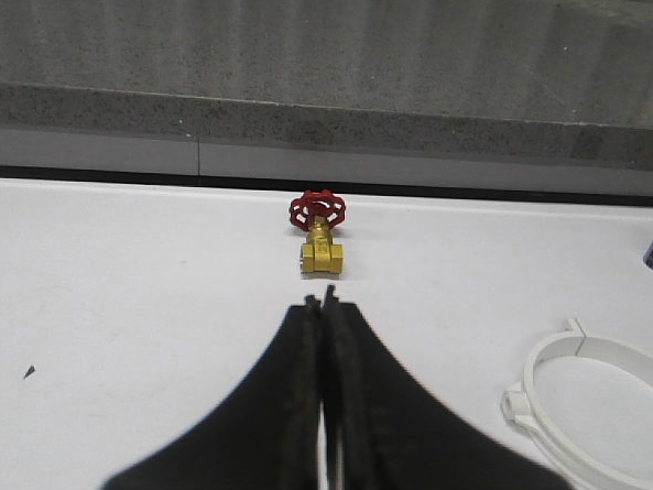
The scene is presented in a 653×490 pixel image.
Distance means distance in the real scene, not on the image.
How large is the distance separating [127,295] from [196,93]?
7.67 inches

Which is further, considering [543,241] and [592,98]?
[592,98]

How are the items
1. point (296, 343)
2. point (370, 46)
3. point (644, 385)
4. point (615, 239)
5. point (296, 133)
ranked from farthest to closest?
point (370, 46) → point (615, 239) → point (296, 133) → point (644, 385) → point (296, 343)

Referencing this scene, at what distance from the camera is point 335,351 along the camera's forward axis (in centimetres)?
10.1

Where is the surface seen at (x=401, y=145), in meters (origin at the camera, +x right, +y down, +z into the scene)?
(0.074, -0.098, 0.528)

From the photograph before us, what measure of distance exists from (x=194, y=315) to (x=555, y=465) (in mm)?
264

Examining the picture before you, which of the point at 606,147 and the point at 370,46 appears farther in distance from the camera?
the point at 370,46

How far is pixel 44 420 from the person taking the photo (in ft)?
1.088

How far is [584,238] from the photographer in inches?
21.52

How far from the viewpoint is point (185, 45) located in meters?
0.591

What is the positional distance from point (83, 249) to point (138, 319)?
101mm

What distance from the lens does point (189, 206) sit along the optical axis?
52.2 cm

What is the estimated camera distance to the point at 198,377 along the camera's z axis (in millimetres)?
368

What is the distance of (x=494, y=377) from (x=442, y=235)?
0.549 feet

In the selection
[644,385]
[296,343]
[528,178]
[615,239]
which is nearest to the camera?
[296,343]

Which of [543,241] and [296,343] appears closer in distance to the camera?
[296,343]

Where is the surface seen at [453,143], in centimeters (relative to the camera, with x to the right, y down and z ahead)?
(12.4, -10.0, 52.8)

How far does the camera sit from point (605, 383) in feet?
1.323

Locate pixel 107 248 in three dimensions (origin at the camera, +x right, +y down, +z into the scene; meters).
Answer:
(-0.187, 0.003, 0.460)

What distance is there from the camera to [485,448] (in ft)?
0.223

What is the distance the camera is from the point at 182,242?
1.567ft

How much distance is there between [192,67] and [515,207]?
369 millimetres

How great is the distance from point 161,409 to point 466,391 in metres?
0.204
